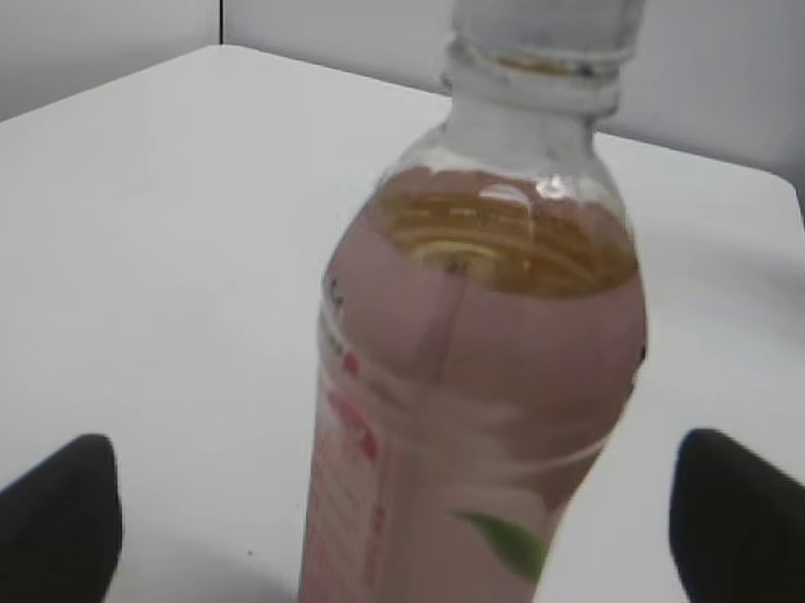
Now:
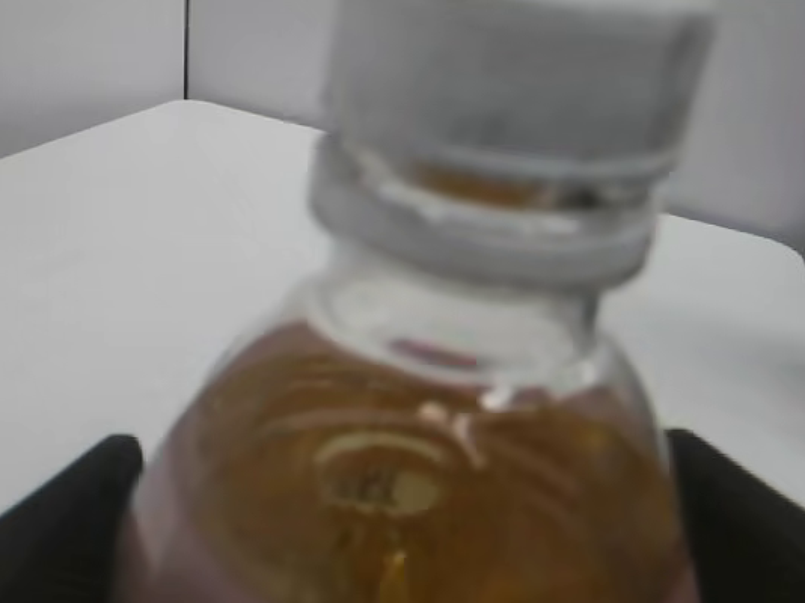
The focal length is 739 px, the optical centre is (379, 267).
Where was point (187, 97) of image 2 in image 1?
[223, 42]
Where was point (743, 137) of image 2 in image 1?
[744, 78]
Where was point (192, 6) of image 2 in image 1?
out of view
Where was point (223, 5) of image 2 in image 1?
out of view
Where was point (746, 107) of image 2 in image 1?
[747, 49]
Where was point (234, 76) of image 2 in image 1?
[268, 23]
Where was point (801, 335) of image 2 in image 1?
[785, 254]
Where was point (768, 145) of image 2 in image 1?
[766, 85]
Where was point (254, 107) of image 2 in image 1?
[287, 53]
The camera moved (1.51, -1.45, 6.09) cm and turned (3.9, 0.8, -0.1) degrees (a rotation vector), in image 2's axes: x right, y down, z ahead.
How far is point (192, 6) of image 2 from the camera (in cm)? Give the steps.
In image 1: out of view, so can't triangulate
Depth by eye ≈ 68.6 cm
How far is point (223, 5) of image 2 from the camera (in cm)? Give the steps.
In image 1: out of view, so can't triangulate
Depth by eye ≈ 67.2 cm
